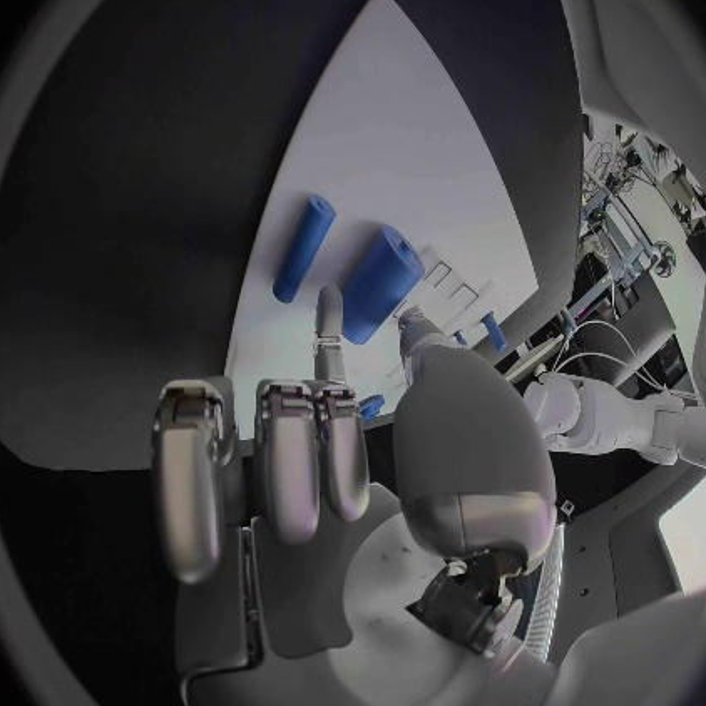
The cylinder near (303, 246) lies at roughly 10.1 centimeters from the camera.
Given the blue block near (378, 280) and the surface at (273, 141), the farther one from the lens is the blue block near (378, 280).
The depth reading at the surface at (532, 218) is 16.3 centimeters.
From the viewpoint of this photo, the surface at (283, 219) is 10.1 centimeters away.
